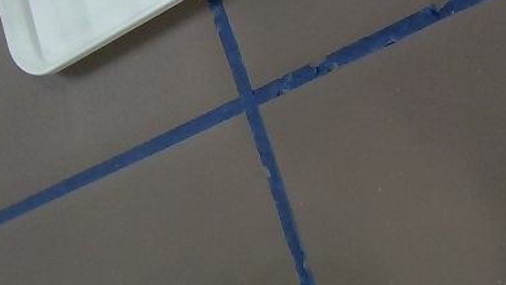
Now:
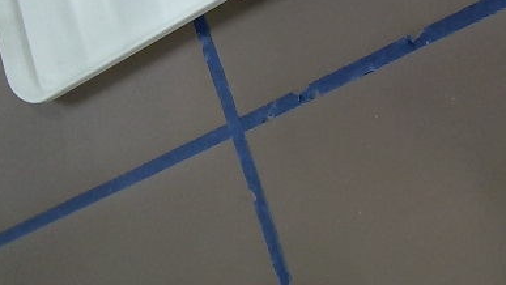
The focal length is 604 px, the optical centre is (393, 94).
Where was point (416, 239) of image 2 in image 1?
[438, 217]
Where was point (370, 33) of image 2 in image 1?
[392, 2]
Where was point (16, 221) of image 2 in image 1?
[18, 198]
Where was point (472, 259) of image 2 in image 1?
[498, 238]
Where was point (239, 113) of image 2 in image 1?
[253, 86]
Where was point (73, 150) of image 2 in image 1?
[78, 125]
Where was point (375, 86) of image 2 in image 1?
[397, 58]
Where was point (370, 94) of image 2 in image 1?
[391, 66]
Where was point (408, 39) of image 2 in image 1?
[432, 9]
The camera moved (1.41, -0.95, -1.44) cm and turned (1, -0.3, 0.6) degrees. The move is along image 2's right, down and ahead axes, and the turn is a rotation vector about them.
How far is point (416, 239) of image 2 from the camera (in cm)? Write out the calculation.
Match in image 1: (438, 217)
Lens distortion: small
Corrected for the turn = (438, 217) rotated by (-1, 0.3, -0.6) degrees = (443, 228)
Shift in x = 443 − 416 = 27 px
Pixels from centre = 443 − 393 = 50 px
Depth = (focal length × move right − pixels from centre × move ahead) ÷ shift = (604 × 1.41 − 50 × (-1.44)) ÷ 27 = (851.64 − (-72)) ÷ 27 = 923.64 ÷ 27 = 34.2 cm
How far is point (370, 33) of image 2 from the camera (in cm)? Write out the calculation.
Match in image 1: (392, 2)
Lens distortion: small
Corrected for the turn = (392, 2) rotated by (-1, 0.3, -0.6) degrees = (394, 13)
Shift in x = 394 − 370 = 24 px
Pixels from centre = 394 − 393 = 1 px
Depth = (focal length × move right − pixels from centre × move ahead) ÷ shift = (604 × 1.41 − 1 × (-1.44)) ÷ 24 = (851.64 − (-1.44)) ÷ 24 = 853.08 ÷ 24 = 35.5 cm
